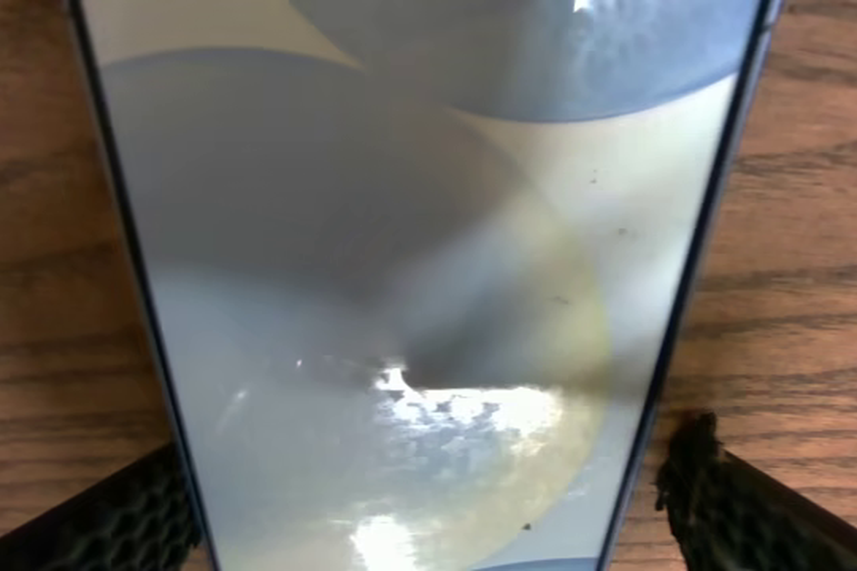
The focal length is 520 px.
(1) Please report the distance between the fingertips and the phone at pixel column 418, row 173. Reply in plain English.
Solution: The phone at pixel column 418, row 173 lies roughly 5.6 cm from the fingertips.
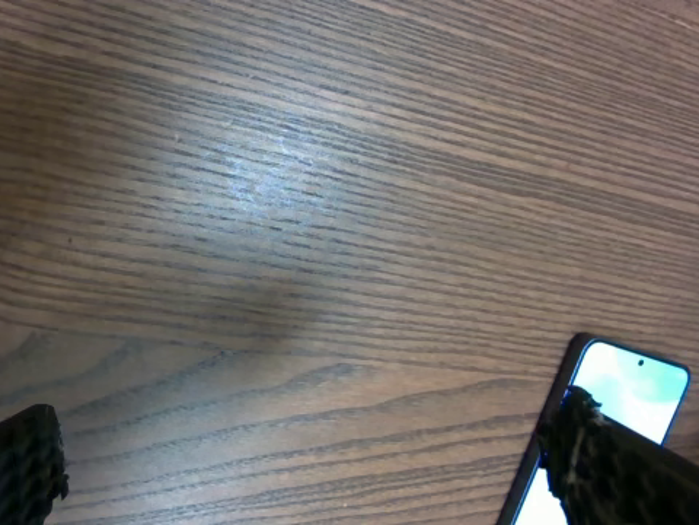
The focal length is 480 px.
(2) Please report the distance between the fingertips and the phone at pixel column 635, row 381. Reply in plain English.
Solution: The phone at pixel column 635, row 381 lies roughly 21.9 cm from the fingertips.
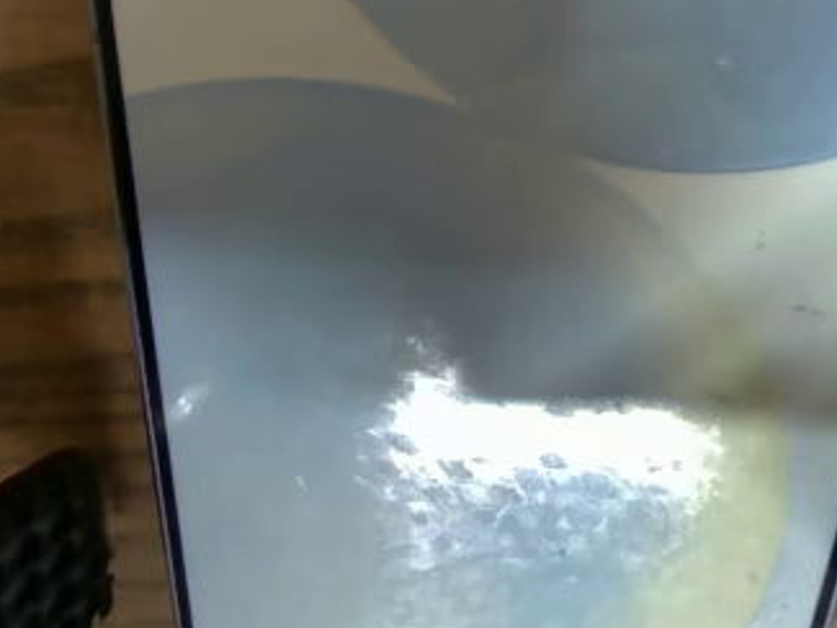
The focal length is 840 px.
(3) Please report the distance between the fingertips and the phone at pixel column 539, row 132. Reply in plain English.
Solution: The phone at pixel column 539, row 132 lies roughly 4.5 cm from the fingertips.
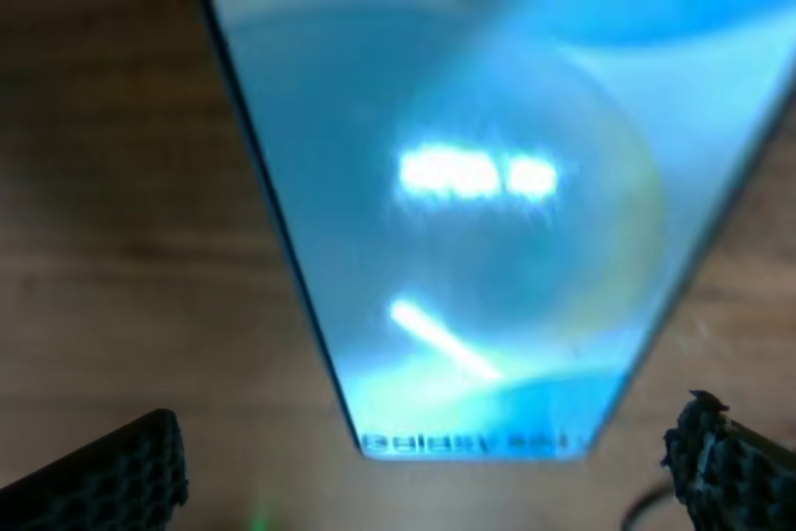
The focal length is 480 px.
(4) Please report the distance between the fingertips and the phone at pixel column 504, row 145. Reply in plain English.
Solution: The phone at pixel column 504, row 145 lies roughly 5.8 cm from the fingertips.
